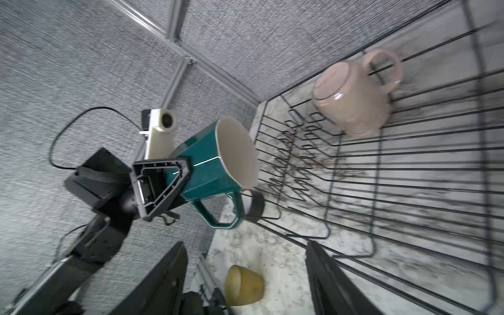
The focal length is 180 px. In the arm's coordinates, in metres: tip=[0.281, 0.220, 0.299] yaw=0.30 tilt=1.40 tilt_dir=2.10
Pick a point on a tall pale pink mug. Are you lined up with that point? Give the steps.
Tall pale pink mug: pixel (350, 100)
Where the gripper would land, going straight down: (442, 312)
Error right in the image ~ 0.073 m (measured parallel to the ground, though from here the point appears left of the landing spot)
Error up in the image ~ 0.229 m
Image right, in the arm's axes = (cos(yaw), sin(yaw)) = (cos(0.30), sin(0.30)) = (0.955, 0.296)
Image up, in the arm's axes = (-sin(yaw), cos(yaw)) = (-0.296, 0.955)
Move = error right * image right + error up * image up = 0.073 * (0.955, 0.296) + 0.229 * (-0.296, 0.955) = (0.002, 0.240) m
New position = tip + move = (0.281, 0.220) + (0.002, 0.240) = (0.283, 0.460) m
Distance to move = sqrt(0.002**2 + 0.240**2) = 0.240 m
Lined up (within 0.02 m)? 0.240 >= 0.02, so no
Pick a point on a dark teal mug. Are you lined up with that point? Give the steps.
Dark teal mug: pixel (219, 150)
Where the gripper would land, going straight down: (442, 312)
Error right in the image ~ -0.033 m
Error up in the image ~ 0.100 m
Image right, in the arm's axes = (cos(yaw), sin(yaw)) = (cos(0.30), sin(0.30)) = (0.955, 0.296)
Image up, in the arm's axes = (-sin(yaw), cos(yaw)) = (-0.296, 0.955)
Move = error right * image right + error up * image up = -0.033 * (0.955, 0.296) + 0.100 * (-0.296, 0.955) = (-0.061, 0.086) m
New position = tip + move = (0.281, 0.220) + (-0.061, 0.086) = (0.220, 0.306) m
Distance to move = sqrt((-0.061)**2 + 0.086**2) = 0.105 m
Lined up (within 0.02 m)? 0.105 >= 0.02, so no
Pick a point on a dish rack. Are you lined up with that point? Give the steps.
Dish rack: pixel (405, 190)
Where the gripper would land, going straight down: (442, 312)
Error right in the image ~ 0.044 m (measured parallel to the ground, though from here the point appears left of the landing spot)
Error up in the image ~ 0.133 m
Image right, in the arm's axes = (cos(yaw), sin(yaw)) = (cos(0.30), sin(0.30)) = (0.955, 0.296)
Image up, in the arm's axes = (-sin(yaw), cos(yaw)) = (-0.296, 0.955)
Move = error right * image right + error up * image up = 0.044 * (0.955, 0.296) + 0.133 * (-0.296, 0.955) = (0.003, 0.140) m
New position = tip + move = (0.281, 0.220) + (0.003, 0.140) = (0.284, 0.360) m
Distance to move = sqrt(0.003**2 + 0.140**2) = 0.140 m
Lined up (within 0.02 m)? 0.140 >= 0.02, so no
